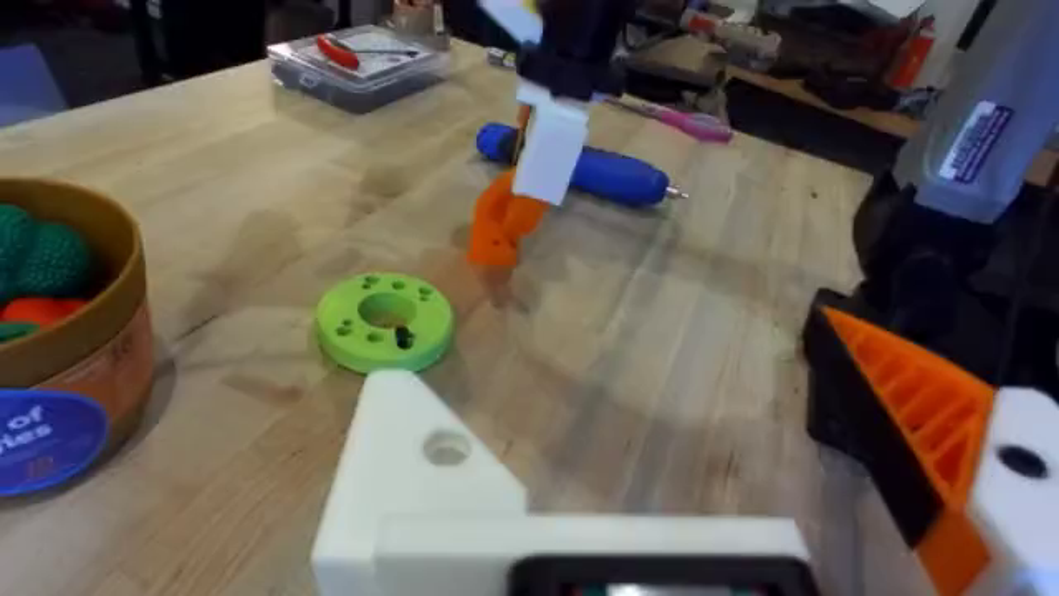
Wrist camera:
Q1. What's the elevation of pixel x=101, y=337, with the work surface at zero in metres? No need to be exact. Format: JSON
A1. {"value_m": 0.08}

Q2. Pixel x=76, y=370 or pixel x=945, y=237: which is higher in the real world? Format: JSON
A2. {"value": "pixel x=945, y=237"}

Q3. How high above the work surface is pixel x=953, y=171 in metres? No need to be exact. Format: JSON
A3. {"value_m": 0.17}

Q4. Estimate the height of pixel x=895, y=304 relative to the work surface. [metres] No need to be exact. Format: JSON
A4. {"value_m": 0.08}

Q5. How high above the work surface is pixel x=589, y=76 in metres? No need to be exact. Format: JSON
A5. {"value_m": 0.17}

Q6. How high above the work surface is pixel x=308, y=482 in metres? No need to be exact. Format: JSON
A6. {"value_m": 0.00}

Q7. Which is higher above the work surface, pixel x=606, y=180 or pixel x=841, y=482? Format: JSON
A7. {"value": "pixel x=606, y=180"}

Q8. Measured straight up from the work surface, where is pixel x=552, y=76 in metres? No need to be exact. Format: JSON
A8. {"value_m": 0.17}

